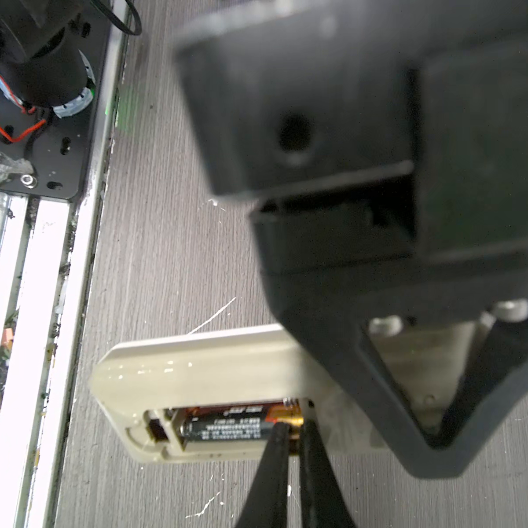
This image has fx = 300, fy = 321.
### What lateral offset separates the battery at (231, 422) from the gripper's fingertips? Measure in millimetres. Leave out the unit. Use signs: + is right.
-21

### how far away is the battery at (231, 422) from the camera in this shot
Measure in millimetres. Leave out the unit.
100

